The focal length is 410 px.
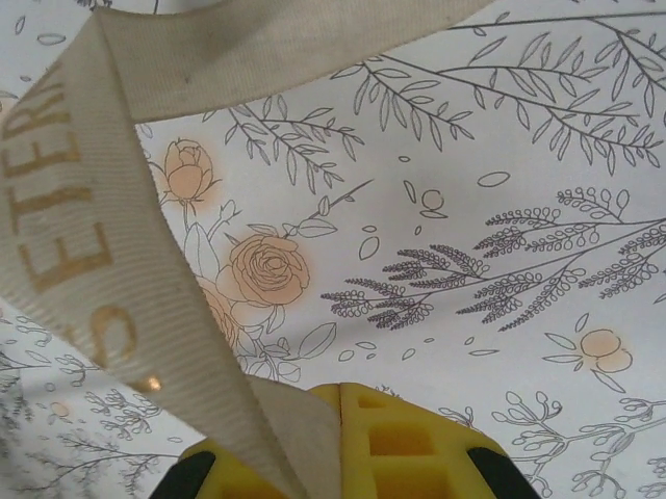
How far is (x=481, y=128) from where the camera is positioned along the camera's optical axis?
0.100 metres

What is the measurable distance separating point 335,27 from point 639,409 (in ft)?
0.469

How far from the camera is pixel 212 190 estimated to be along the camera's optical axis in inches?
4.80

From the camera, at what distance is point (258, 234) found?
12.5 cm

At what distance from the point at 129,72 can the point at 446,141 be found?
0.266 ft

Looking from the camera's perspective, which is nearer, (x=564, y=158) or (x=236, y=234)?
(x=564, y=158)

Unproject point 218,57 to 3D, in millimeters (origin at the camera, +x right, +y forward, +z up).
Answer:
(-29, 100, 48)

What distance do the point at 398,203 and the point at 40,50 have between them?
110 millimetres

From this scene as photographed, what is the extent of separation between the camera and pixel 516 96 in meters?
0.096

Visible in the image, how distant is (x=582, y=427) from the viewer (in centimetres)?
13.3

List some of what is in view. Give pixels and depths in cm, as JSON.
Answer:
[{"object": "ribbon", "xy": [94, 270], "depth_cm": 5.0}]

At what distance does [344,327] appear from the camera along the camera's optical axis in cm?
13.4

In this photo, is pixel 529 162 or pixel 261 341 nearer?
pixel 529 162

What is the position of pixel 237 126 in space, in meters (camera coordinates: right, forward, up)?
(-0.027, 0.112, 0.034)

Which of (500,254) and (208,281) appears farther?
(208,281)

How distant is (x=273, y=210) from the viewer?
121 mm

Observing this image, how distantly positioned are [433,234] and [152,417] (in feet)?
0.472

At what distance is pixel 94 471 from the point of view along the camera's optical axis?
0.658 feet
